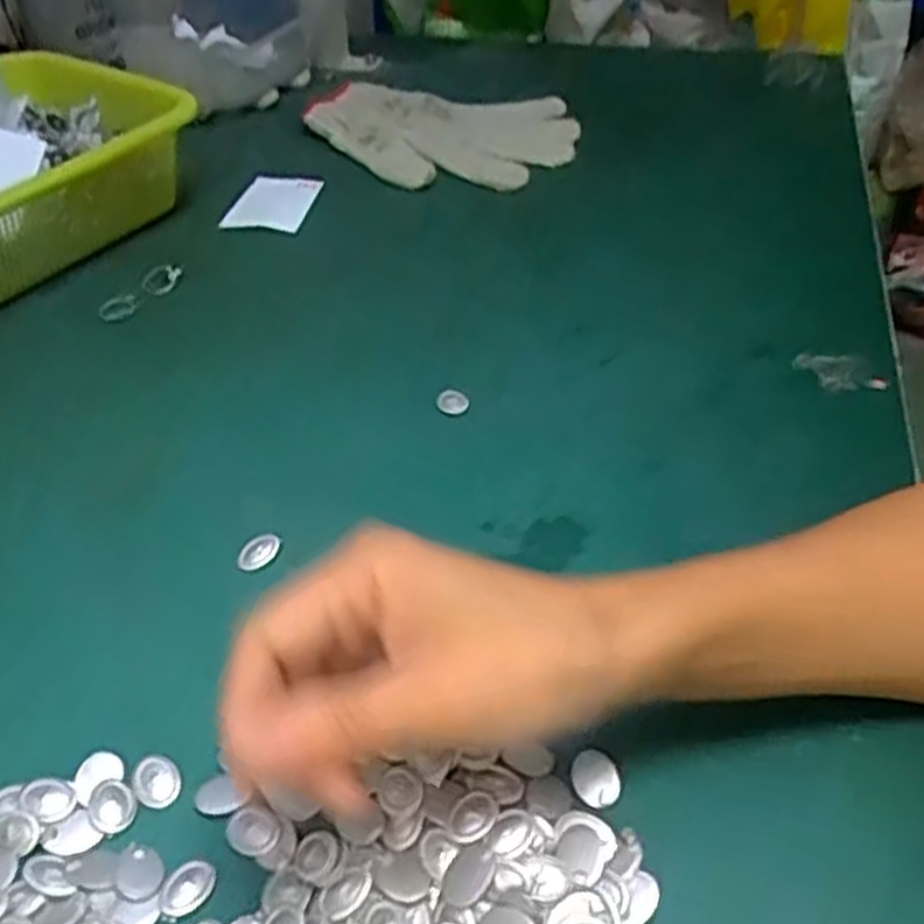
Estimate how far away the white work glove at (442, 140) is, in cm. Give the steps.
Endpoints: (302, 117), (580, 138)
Actual size ≈ 21.2 cm
Size in pixels = √((580 - 302)² + (138 - 117)²) = 279 px
Focal length ≈ 920 px
Depth = focal length · actual size / size in pixels = 920 · 21.2 / 279 = 69.9 cm
